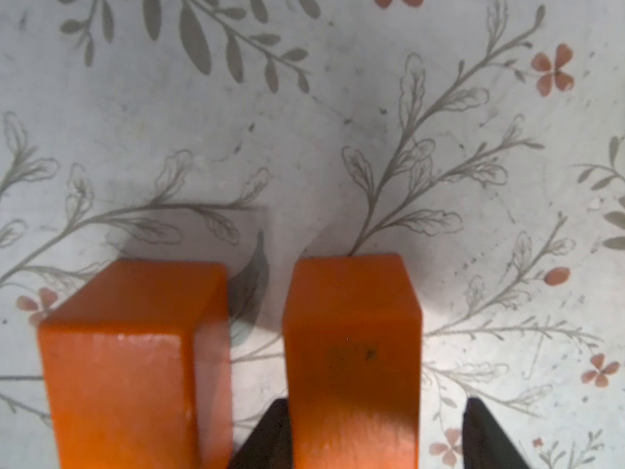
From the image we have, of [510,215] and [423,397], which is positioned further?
[423,397]

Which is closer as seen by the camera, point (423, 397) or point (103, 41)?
point (103, 41)

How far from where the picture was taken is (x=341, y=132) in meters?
0.096

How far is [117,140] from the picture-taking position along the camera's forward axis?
10.1 cm

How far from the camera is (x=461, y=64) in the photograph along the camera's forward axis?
88 mm

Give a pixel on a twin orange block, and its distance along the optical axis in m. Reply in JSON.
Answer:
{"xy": [135, 362], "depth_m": 0.087}

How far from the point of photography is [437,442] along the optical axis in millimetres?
128

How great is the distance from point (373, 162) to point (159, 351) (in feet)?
0.203

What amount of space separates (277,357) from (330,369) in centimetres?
4.2

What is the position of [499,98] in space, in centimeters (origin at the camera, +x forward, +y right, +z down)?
(9.0, 4.8, -3.3)

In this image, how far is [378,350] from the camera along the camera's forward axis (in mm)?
78

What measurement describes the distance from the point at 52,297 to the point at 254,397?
0.060m

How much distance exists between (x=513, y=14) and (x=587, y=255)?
6.8 centimetres

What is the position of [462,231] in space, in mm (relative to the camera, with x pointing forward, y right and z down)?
(103, 43, -1)

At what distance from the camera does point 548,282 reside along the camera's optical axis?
0.107m

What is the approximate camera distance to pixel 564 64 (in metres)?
0.086

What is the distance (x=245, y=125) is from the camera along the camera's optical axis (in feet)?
0.319
